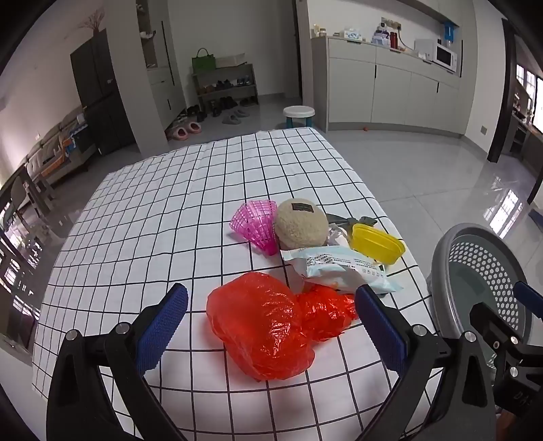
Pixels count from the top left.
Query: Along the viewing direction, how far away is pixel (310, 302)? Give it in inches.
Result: approximately 5.9 in
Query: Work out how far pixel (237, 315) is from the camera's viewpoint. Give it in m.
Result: approximately 0.129 m
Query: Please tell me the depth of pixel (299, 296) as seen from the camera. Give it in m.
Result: approximately 0.161 m
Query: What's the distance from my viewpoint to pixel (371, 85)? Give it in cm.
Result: approximately 126.4 cm
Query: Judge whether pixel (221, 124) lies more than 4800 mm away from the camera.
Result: no
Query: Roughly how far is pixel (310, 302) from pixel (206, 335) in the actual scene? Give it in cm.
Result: approximately 12.6 cm
